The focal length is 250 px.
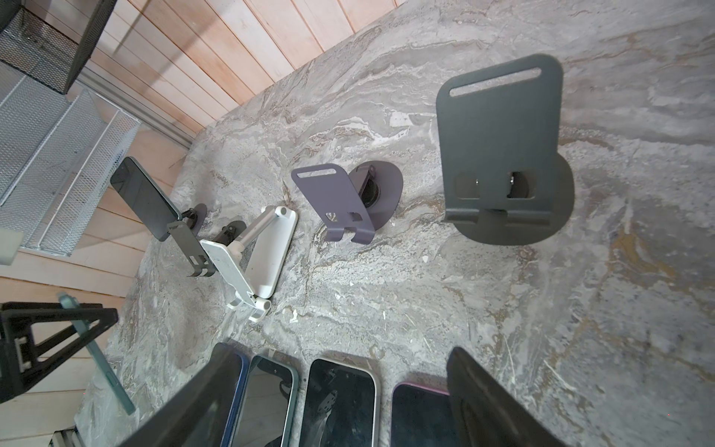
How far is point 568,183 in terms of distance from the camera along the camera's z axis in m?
0.18

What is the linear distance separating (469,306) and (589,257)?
0.08 m

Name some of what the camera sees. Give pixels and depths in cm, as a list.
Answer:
- purple stand [332, 200]: 23.1 cm

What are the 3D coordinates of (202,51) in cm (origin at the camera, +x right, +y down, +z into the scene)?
(-28.7, -33.0, 52.5)

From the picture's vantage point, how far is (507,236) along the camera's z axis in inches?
7.36

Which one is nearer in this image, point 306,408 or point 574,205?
point 574,205

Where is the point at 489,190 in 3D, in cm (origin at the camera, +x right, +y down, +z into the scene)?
(9.3, -1.6, 15.5)

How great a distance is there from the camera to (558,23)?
8.88 inches

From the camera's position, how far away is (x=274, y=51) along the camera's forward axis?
1.618 feet

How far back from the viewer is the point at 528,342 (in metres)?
0.16

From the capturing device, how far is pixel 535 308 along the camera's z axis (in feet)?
0.54

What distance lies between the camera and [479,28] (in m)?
0.28

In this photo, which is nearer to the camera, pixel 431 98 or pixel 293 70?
pixel 431 98

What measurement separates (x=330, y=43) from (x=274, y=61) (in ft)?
0.42

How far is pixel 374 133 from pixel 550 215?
0.21 meters

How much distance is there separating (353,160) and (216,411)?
0.920 feet

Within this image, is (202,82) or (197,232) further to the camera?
(202,82)

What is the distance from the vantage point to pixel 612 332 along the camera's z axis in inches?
5.53
